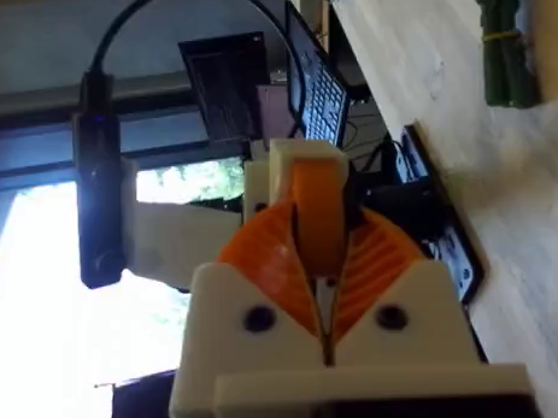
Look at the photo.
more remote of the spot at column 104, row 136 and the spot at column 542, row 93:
spot at column 104, row 136
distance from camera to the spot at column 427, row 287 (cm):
14.5
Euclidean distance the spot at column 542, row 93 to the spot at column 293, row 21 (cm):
92.9
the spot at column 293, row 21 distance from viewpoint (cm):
109.3
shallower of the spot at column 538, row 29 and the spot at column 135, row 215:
spot at column 538, row 29
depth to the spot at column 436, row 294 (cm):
14.2
